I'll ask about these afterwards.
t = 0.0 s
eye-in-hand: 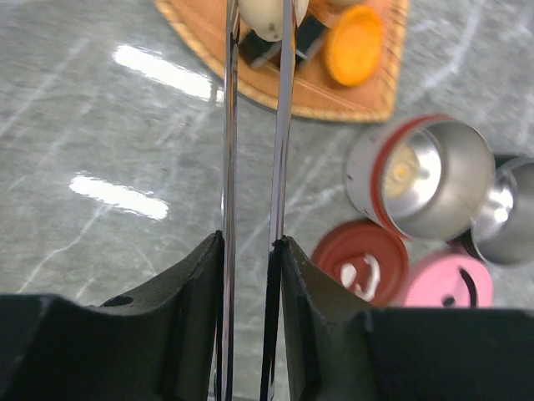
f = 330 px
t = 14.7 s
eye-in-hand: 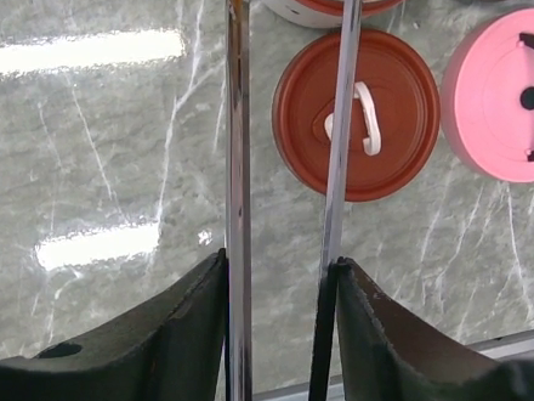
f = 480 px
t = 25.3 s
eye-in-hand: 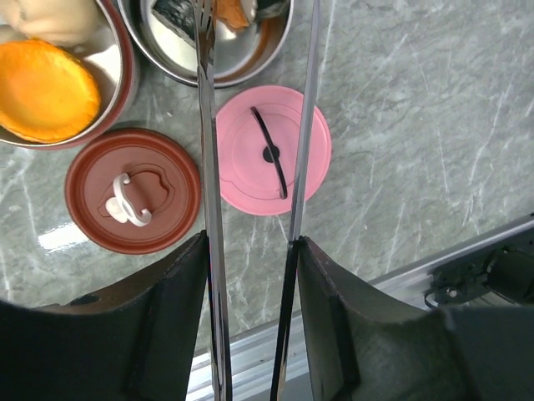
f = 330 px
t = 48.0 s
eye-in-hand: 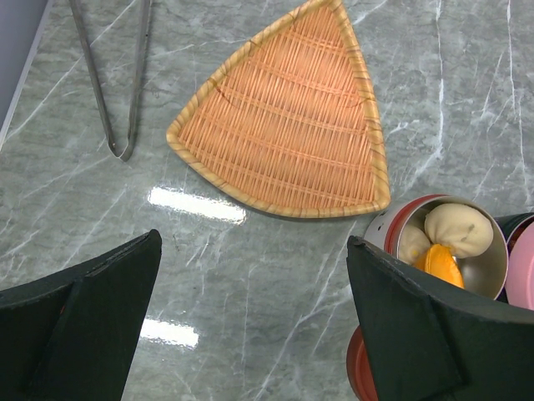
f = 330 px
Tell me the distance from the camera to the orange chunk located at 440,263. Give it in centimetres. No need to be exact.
30
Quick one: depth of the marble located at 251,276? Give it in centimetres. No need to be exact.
34
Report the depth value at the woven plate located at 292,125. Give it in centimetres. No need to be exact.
36
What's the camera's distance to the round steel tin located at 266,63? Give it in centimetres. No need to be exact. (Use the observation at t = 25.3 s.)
24
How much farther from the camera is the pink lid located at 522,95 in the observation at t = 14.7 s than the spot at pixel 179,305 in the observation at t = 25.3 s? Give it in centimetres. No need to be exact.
23
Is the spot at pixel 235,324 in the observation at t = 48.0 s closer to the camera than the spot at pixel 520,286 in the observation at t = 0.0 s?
Yes.
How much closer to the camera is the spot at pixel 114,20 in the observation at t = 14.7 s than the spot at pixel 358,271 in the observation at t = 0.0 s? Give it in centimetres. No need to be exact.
6
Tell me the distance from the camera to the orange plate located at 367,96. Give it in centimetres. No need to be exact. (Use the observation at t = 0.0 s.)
30
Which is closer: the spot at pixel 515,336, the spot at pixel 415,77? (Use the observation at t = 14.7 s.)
spot at pixel 415,77
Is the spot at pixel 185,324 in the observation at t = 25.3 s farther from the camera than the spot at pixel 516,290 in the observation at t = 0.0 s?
No.
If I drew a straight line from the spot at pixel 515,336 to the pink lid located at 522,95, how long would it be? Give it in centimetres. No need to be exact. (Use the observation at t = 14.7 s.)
20
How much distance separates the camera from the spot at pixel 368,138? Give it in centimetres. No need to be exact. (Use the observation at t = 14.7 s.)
31
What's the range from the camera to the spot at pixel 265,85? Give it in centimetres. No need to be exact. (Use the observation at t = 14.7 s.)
32
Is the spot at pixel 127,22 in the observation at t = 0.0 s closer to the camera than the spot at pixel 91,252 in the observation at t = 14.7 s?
Yes.
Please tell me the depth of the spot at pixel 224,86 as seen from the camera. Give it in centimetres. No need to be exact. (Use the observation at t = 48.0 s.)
34
